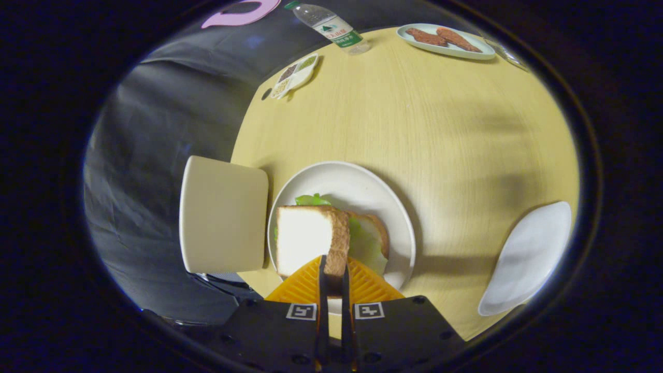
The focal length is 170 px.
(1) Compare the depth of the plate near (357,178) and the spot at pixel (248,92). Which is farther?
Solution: The spot at pixel (248,92).
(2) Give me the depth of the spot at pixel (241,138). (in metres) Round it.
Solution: 0.50 m.
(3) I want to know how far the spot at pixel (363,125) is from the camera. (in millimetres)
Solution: 214 mm.
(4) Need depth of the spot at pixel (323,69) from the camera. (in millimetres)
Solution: 295 mm.
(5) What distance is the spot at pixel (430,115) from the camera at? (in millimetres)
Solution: 160 mm.
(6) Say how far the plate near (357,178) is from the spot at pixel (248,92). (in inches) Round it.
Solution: 33 in.
